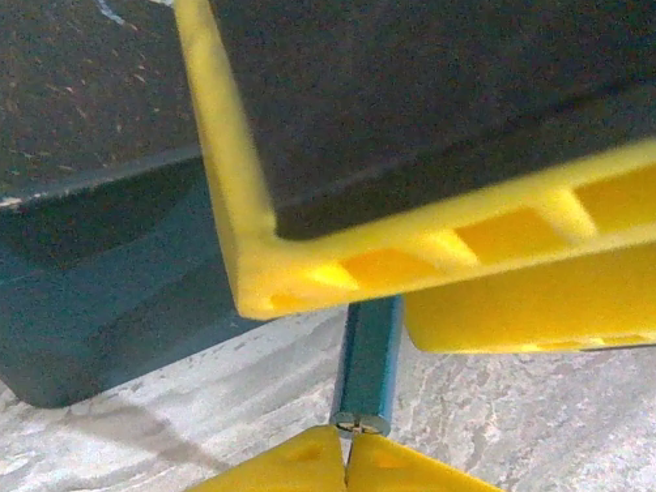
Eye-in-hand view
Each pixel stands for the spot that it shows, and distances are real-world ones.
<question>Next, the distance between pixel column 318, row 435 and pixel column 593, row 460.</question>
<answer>0.095 m</answer>
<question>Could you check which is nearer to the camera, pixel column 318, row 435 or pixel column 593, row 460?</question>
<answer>Pixel column 318, row 435</answer>
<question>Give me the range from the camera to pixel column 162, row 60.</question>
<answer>0.091 m</answer>
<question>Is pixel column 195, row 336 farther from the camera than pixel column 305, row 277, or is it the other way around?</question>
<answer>Pixel column 195, row 336</answer>
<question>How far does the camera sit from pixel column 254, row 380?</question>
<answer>0.136 m</answer>
